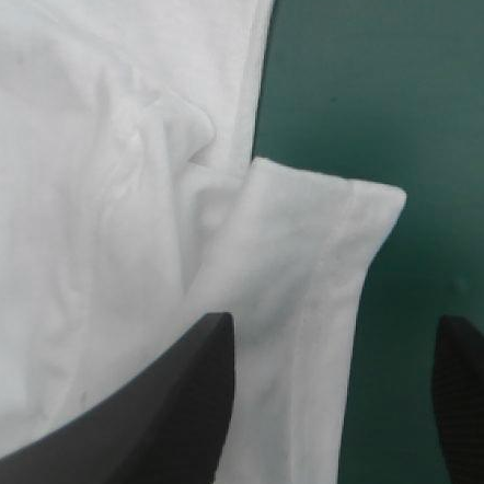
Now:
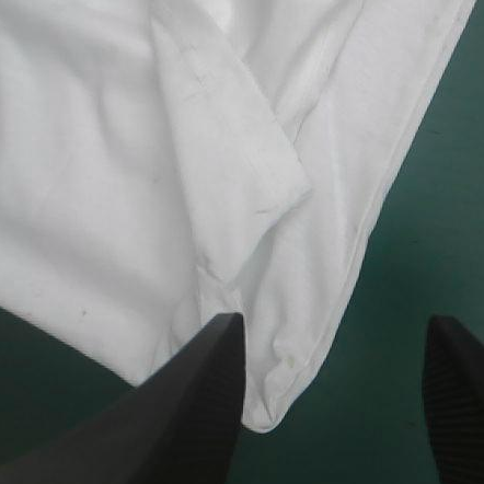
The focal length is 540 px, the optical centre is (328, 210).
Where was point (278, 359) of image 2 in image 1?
out of view
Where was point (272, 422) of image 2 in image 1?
out of view
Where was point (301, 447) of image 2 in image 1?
out of view
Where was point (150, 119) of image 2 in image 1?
out of view
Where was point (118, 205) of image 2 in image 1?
out of view
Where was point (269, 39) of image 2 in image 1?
out of view
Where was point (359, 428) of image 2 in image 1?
out of view
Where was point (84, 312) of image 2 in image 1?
out of view
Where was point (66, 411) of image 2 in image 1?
out of view
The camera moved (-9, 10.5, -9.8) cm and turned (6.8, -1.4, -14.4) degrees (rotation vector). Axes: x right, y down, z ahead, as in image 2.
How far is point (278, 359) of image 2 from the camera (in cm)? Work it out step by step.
Match in image 1: out of view, so can't triangulate
Depth by eye ~ 26.1 cm
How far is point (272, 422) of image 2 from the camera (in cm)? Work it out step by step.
Match in image 1: out of view, so can't triangulate
Depth by eye ~ 25.4 cm
